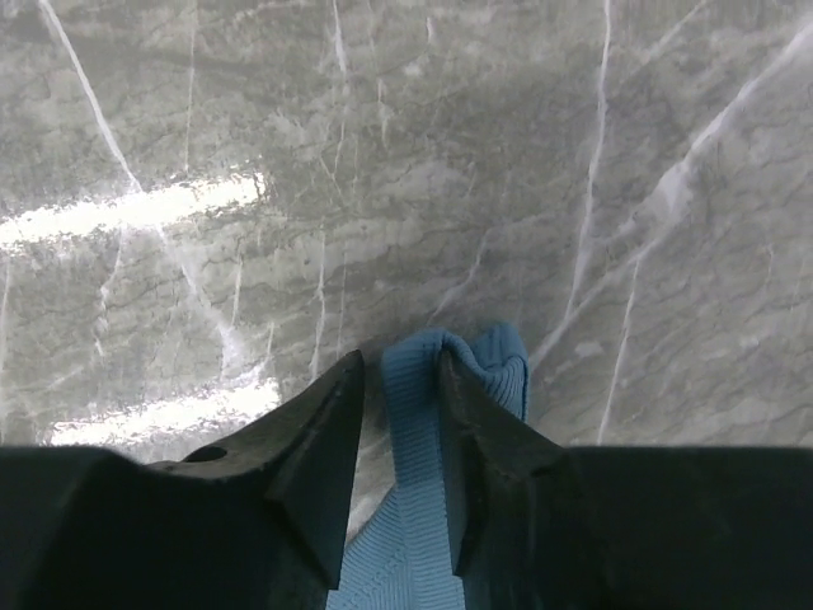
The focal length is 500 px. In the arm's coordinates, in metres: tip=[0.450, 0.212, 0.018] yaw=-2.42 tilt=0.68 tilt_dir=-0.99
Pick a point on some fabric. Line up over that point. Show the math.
Fabric: pixel (396, 566)
Spot straight below the gripper: (398, 364)
Offset right in the image: about -0.001 m
Offset up in the image: about -0.072 m
Image right, in the arm's axes = (cos(yaw), sin(yaw)) = (cos(-2.42), sin(-2.42)) = (-0.751, -0.661)
Image up, in the arm's axes = (-sin(yaw), cos(yaw)) = (0.661, -0.751)
Move = offset right * image right + offset up * image up = -0.001 * (-0.751, -0.661) + (-0.072) * (0.661, -0.751) = (-0.047, 0.055) m
Goal = tip + move = (0.450, 0.212) + (-0.047, 0.055) = (0.403, 0.267) m
Distance to move = sqrt((-0.047)^2 + 0.055^2) = 0.072 m
Lined up before the move (within 0.02 m)? 0.072 >= 0.02, so no
